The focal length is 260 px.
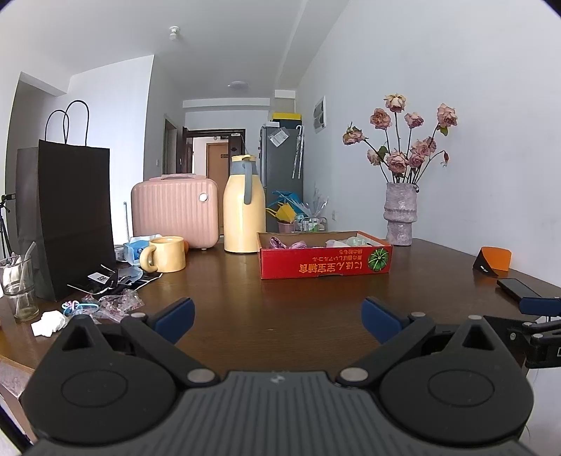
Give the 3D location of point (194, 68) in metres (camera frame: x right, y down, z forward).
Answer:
(-1.162, -2.283, 2.946)

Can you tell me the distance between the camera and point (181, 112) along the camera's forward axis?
13.553ft

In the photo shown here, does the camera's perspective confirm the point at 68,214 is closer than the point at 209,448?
No

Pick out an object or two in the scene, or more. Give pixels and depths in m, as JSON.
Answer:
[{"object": "grey handle", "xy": [248, 184], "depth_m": 0.735}, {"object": "ribbed pink hard-shell case", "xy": [174, 212], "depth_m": 0.784}, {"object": "dark brown wooden table", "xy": [281, 291], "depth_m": 0.504}, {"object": "yellow ceramic mug", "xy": [167, 253], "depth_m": 0.593}]

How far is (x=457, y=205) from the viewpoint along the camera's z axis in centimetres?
82.4

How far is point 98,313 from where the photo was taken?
34.1 cm

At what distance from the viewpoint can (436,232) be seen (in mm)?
963

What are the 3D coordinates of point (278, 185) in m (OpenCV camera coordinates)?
(-0.005, -0.649, 3.364)

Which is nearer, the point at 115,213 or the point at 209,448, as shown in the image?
the point at 209,448

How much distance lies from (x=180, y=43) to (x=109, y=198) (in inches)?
107.90

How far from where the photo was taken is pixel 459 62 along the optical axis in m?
0.646

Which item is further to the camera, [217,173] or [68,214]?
[217,173]

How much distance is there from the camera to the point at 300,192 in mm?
3407

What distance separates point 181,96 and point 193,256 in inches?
171.66

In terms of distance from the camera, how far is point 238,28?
2.061 m

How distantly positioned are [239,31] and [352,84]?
1471 mm

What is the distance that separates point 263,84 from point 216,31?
1.645 metres

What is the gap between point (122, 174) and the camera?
2.583 m
